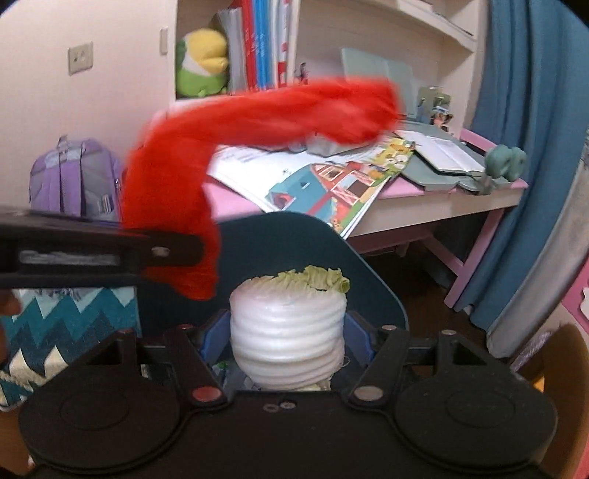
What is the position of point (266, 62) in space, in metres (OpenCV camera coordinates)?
(-0.051, -0.413, 0.501)

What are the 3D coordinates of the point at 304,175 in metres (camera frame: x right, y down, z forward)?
(0.021, -0.101, 0.361)

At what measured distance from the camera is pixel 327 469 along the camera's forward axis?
0.117ft

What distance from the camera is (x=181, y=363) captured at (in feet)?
0.224

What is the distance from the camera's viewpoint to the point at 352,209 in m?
0.339

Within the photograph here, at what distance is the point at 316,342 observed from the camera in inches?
4.38

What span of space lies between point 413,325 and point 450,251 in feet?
1.253

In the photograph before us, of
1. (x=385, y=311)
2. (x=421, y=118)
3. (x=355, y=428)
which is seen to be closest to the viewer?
(x=355, y=428)

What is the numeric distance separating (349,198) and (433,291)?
1092 millimetres

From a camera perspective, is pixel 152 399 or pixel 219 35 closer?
pixel 152 399

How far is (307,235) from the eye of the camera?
0.321 metres

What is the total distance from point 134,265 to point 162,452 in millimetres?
70

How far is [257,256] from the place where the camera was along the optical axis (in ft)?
1.094

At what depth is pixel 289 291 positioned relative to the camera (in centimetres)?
12.0

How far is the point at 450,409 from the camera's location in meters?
0.045

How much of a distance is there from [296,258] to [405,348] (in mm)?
266

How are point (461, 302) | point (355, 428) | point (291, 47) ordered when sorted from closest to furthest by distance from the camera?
point (355, 428) → point (291, 47) → point (461, 302)

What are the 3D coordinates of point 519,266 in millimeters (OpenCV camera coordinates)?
(875, 61, 768)

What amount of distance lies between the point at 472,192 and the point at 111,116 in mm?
939

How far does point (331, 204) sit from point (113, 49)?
737 millimetres

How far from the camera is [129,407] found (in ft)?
0.148

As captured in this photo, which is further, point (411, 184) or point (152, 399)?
point (411, 184)

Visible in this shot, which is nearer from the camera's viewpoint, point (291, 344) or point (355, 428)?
point (355, 428)
